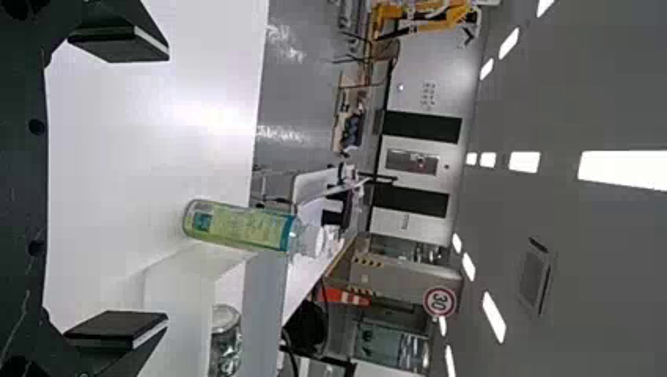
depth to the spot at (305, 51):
3.27 meters
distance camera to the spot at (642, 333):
2.24 meters
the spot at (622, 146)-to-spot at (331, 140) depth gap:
1.98 meters
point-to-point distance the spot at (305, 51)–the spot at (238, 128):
2.99 meters
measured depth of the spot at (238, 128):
0.55 meters
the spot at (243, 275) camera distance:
0.64 meters
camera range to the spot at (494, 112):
6.81 meters
